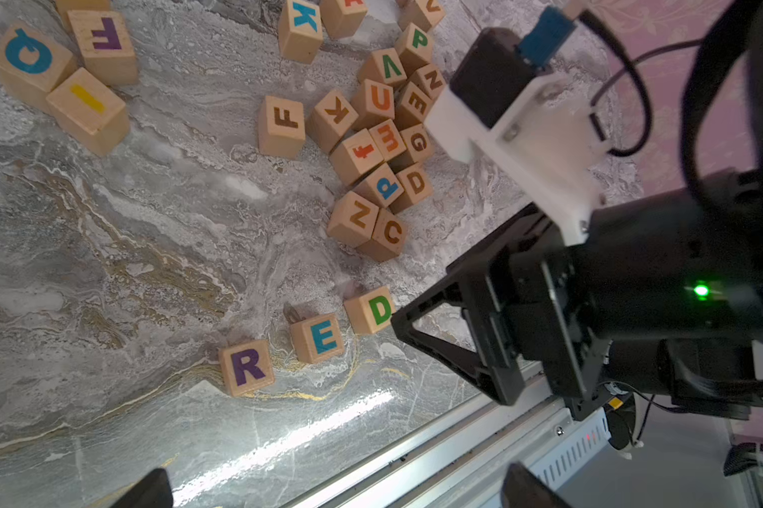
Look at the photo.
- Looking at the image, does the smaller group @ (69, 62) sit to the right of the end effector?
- No
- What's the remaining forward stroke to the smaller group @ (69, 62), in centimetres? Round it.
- The smaller group @ (69, 62) is 18 cm ahead.
